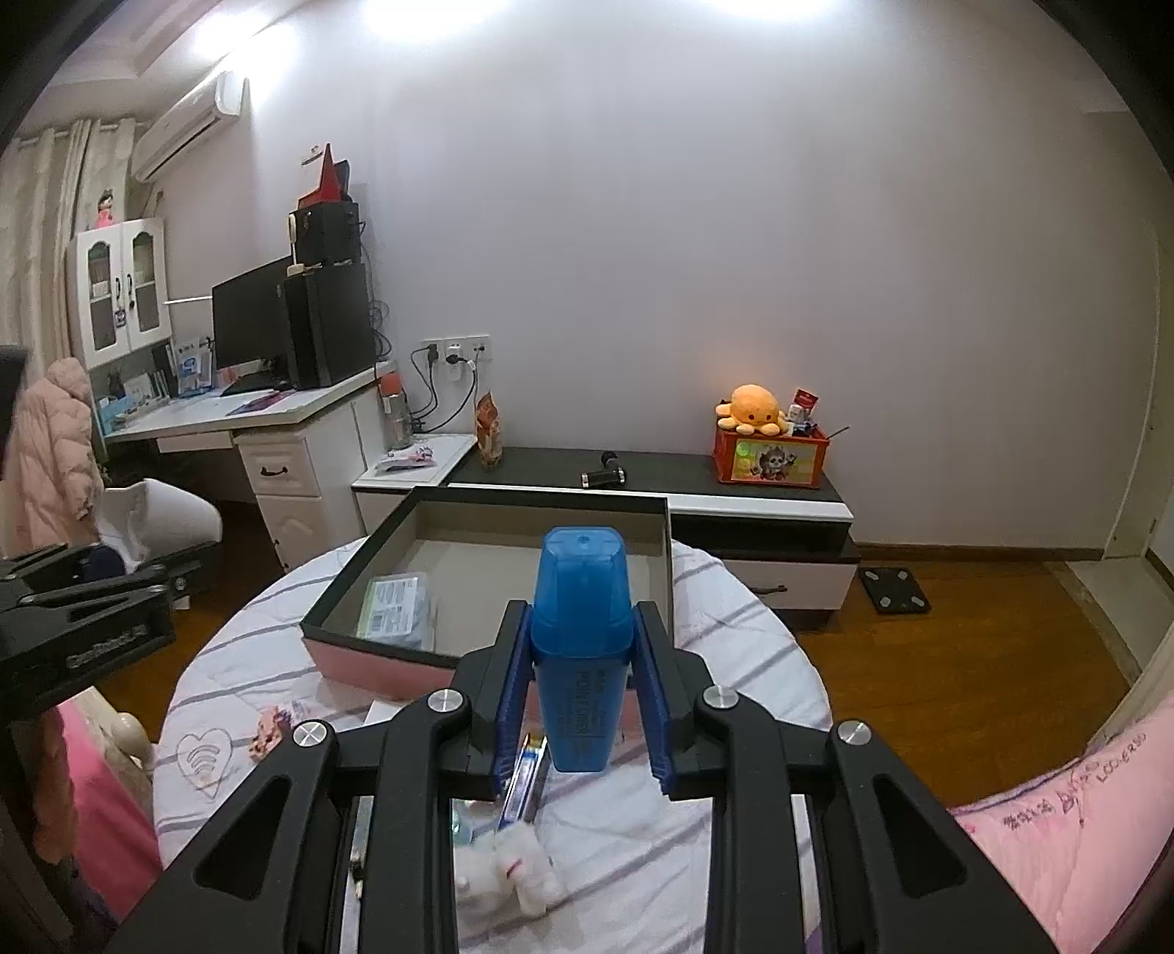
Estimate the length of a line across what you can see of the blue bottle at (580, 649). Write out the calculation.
True size: about 2.2 cm
Opposite edges: (533, 649), (631, 649)
Size in pixels = 631 - 533 = 98 px
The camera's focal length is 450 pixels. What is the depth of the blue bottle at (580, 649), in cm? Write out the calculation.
Depth = focal length * true size / size in pixels = 450 * 2.2 / 98 = 10.1 cm
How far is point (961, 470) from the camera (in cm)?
130.2
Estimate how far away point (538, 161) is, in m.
1.07
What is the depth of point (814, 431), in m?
1.23
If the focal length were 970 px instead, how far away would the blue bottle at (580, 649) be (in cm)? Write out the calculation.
Depth = focal length * true size / size in pixels = 970 * 2.2 / 98 = 21.8 cm
